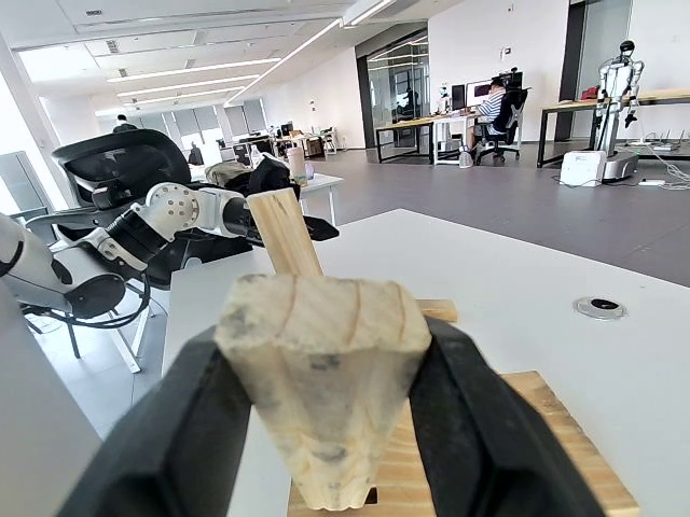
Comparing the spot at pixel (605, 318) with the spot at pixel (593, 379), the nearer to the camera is the spot at pixel (593, 379).
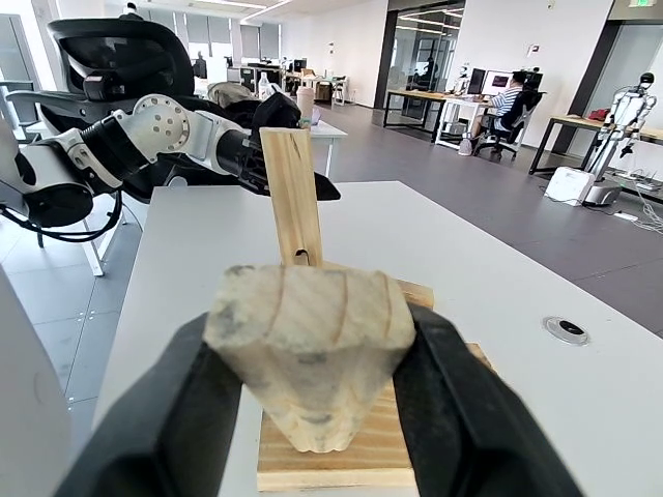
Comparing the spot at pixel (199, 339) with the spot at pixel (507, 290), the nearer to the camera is the spot at pixel (199, 339).
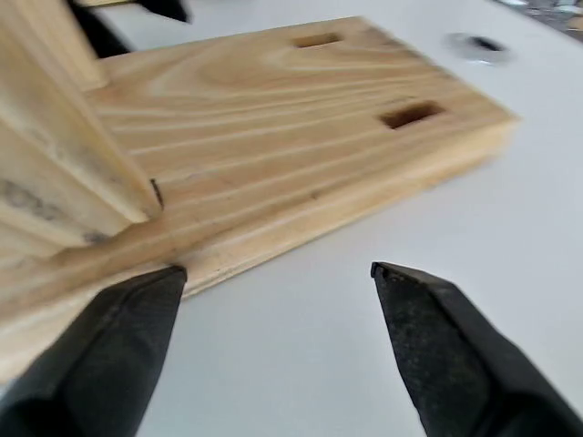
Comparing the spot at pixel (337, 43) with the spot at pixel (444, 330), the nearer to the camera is the spot at pixel (444, 330).
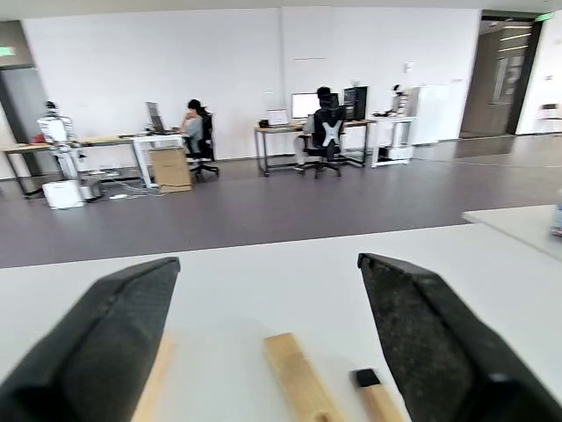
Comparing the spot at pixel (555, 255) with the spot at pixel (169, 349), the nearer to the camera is the spot at pixel (169, 349).
